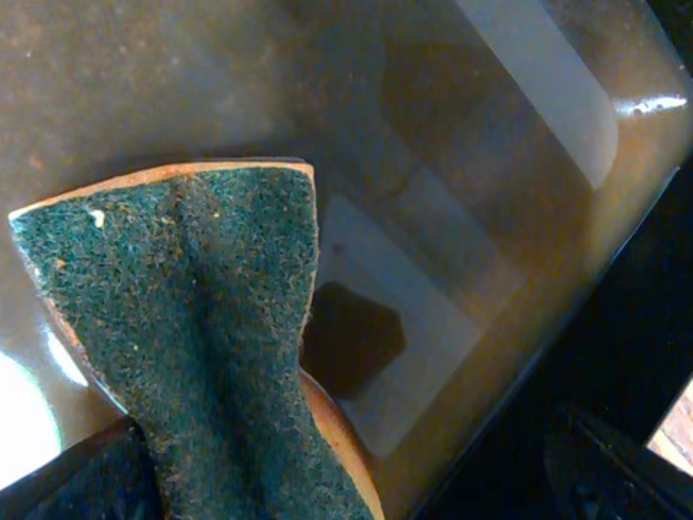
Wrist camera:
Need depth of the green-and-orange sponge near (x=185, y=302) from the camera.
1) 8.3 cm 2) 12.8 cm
1
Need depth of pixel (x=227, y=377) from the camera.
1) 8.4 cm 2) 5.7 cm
1
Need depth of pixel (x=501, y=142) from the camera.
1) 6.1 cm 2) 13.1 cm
2
